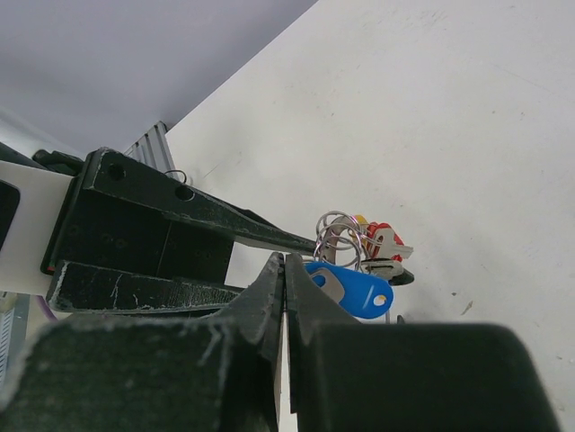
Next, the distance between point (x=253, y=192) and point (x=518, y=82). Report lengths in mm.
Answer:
roughly 354 mm
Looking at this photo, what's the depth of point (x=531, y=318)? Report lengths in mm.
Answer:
The depth is 283 mm.
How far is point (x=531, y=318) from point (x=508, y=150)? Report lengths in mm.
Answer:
About 170 mm.
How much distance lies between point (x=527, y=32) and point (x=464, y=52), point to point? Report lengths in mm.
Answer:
Around 68 mm, point to point.
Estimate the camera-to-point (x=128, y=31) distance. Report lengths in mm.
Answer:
It's 636 mm away.
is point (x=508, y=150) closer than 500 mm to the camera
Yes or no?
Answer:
Yes.
